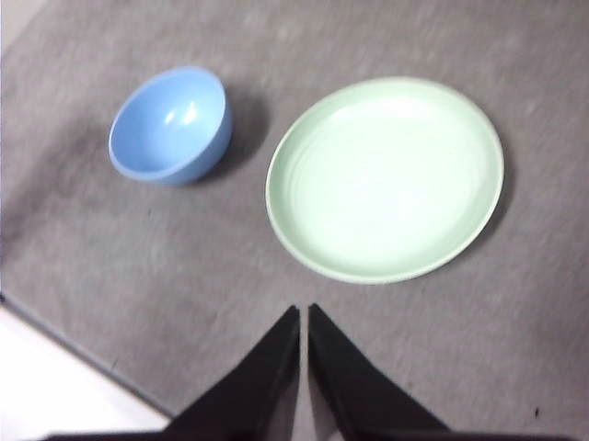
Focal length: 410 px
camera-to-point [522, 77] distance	38.0 cm
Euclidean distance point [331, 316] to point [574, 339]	17.2 cm
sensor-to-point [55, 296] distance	44.3 cm
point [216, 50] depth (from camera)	53.0 cm
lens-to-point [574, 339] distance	28.3 cm
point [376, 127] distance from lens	39.9 cm
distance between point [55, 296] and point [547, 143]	49.7 cm
